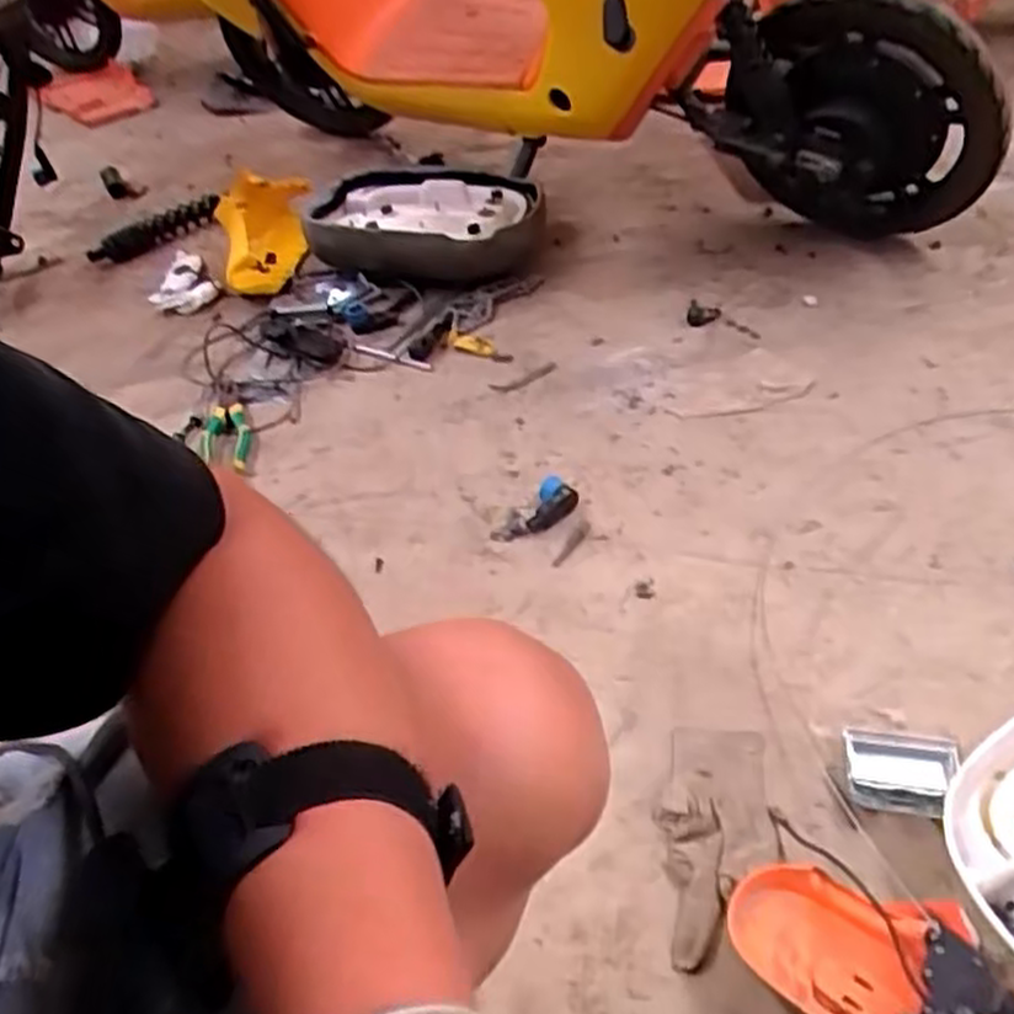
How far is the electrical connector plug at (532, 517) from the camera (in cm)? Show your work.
Edges: (495, 540), (561, 478)
True size ≈ 10.4 cm
Apparent size = sqrt((561 - 495)^2 + (540 - 478)^2) = 91 px
Focal length ≈ 920 px
Distance from the camera = focal length * true size / apparent size = 920 * 10.4 / 91 = 105.1 cm
